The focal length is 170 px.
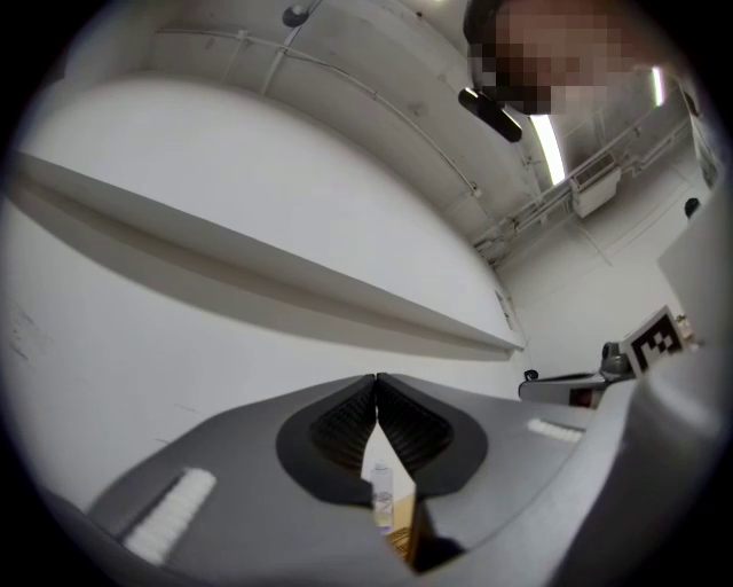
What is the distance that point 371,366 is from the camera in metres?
0.603

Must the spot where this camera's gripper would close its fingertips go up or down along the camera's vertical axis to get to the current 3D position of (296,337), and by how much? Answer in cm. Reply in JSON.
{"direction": "down", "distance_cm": 8.0}

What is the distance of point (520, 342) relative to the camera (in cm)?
194.5

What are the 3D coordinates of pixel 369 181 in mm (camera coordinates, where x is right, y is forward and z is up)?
(-4, 1005, 727)

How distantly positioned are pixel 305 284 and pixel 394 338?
17.29 inches

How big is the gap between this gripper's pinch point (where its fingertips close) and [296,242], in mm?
434

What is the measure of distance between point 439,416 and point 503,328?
2005mm

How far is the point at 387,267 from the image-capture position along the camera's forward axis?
649 millimetres

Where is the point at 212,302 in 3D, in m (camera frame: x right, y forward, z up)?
(-0.431, 0.375, -0.024)

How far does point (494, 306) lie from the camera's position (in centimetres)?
159.4

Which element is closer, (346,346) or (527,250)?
(346,346)

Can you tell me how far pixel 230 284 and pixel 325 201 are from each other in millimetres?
450

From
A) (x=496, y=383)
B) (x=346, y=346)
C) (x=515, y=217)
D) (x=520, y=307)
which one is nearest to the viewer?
(x=346, y=346)

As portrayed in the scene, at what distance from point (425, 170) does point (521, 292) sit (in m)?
2.603

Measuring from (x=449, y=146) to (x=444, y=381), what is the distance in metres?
2.269

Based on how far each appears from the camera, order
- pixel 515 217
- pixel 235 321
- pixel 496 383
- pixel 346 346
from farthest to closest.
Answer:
1. pixel 515 217
2. pixel 496 383
3. pixel 346 346
4. pixel 235 321

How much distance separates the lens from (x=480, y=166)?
5.339 feet

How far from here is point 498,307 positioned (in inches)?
69.48

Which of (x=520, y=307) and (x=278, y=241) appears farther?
(x=520, y=307)

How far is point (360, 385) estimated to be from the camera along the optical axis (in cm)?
9.4

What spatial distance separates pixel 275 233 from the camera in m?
0.408

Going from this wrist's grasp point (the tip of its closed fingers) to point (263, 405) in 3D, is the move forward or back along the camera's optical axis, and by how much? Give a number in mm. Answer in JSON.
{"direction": "back", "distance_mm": 45}

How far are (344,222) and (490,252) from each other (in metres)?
3.037

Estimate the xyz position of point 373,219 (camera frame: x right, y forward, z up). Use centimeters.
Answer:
(1.8, 77.2, 34.8)

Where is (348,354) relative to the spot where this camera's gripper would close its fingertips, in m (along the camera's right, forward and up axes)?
(-0.081, 0.460, -0.158)

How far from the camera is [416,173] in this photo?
1612 millimetres

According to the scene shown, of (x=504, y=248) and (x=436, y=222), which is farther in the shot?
(x=504, y=248)
